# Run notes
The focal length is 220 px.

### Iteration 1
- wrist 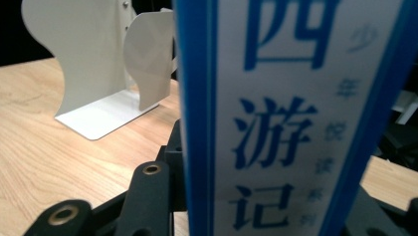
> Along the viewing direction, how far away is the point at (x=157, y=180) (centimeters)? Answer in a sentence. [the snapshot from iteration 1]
The point at (x=157, y=180) sits 7.3 centimeters from the camera.

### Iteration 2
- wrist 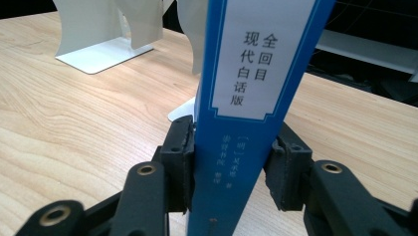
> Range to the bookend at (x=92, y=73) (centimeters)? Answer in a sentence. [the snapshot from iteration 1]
The photo places the bookend at (x=92, y=73) at a depth of 34.0 centimeters.
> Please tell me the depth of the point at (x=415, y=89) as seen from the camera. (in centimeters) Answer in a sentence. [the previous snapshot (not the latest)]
The depth of the point at (x=415, y=89) is 140.9 centimeters.
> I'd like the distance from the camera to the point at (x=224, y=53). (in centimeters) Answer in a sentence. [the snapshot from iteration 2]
The scene depth at the point at (x=224, y=53) is 5.8 centimeters.
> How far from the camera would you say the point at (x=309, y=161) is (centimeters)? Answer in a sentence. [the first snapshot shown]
Seen from the camera, the point at (x=309, y=161) lies at a depth of 4.8 centimeters.
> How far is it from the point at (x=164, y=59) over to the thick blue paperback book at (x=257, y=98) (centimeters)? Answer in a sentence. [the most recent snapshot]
The real-world distance between the point at (x=164, y=59) and the thick blue paperback book at (x=257, y=98) is approximately 33.2 centimeters.
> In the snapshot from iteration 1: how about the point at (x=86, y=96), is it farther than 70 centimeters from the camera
No
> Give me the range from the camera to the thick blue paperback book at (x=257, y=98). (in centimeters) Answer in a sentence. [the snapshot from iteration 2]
The camera sees the thick blue paperback book at (x=257, y=98) at a depth of 6.6 centimeters.
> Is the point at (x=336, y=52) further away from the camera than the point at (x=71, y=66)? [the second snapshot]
Yes
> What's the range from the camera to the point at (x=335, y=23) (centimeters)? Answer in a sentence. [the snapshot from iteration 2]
The photo places the point at (x=335, y=23) at a depth of 158.4 centimeters.
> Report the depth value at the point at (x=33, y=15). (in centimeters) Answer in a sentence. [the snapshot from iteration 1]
Looking through the camera, the point at (x=33, y=15) is about 25.1 centimeters away.
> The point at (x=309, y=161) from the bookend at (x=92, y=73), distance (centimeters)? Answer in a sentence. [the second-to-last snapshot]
In the real scene, the point at (x=309, y=161) and the bookend at (x=92, y=73) are separated by 36.7 centimeters, point to point.
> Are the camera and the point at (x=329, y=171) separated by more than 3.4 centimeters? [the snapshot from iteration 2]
Yes
